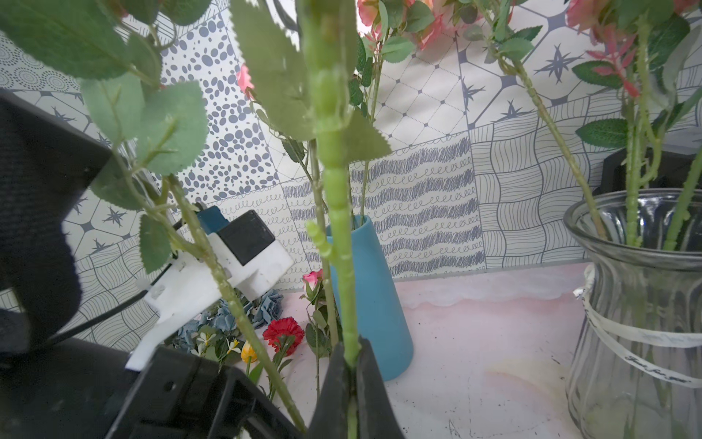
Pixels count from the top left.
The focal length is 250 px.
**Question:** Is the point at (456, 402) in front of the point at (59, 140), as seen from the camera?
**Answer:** No

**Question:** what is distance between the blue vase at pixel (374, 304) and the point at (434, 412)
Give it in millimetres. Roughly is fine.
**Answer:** 139mm

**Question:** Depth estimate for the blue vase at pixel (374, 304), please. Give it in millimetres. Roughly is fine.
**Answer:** 319mm

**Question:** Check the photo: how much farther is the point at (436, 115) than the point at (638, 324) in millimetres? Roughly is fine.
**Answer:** 282mm

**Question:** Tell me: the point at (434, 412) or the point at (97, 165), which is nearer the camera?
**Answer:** The point at (97, 165)

